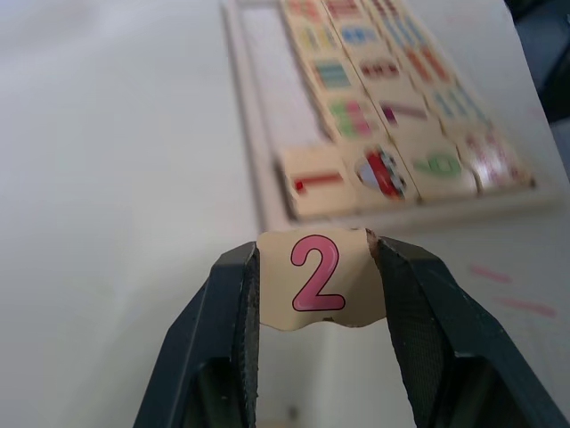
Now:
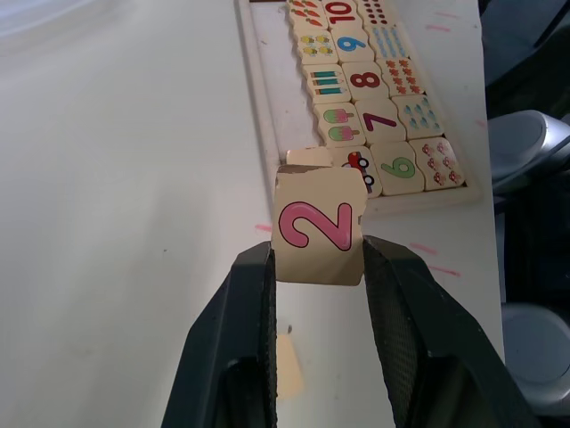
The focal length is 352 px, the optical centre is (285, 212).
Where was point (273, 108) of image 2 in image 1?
[265, 106]
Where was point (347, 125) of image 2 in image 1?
[362, 118]
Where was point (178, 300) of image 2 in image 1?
[114, 368]
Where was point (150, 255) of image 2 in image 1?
[83, 298]
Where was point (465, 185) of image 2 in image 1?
[533, 185]
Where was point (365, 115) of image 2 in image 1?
[384, 107]
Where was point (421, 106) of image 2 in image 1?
[456, 95]
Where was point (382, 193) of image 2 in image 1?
[419, 198]
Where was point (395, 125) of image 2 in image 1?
[425, 116]
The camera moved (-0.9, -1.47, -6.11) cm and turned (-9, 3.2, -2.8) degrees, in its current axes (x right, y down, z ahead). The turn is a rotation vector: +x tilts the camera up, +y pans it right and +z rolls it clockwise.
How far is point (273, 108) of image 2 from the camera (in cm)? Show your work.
In image 1: (265, 106)
Lens distortion: small
Without the rotation = (265, 106) rotated by (9, -3.2, 2.8) degrees = (250, 40)
Shift in y = 40 - 108 = -68 px
Pixels from centre = 40 - 212 = -172 px
Depth = (focal length · move down - pixels from centre · move ahead) / shift = (352 · (-1.47) - (-172) · (-6.11)) / (-68) = (-517.44 - 1050.92) / (-68) = -1568.36 / (-68) = 23.1 cm
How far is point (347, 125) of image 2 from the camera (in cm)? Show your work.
In image 1: (362, 118)
Lens distortion: small
Without the rotation = (362, 118) rotated by (9, -3.2, 2.8) degrees = (351, 61)
Shift in y = 61 - 125 = -64 px
Pixels from centre = 61 - 212 = -151 px
Depth = (focal length · move down - pixels from centre · move ahead) / shift = (352 · (-1.47) - (-151) · (-6.11)) / (-64) = (-517.44 - 922.61) / (-64) = -1440.05 / (-64) = 22.5 cm
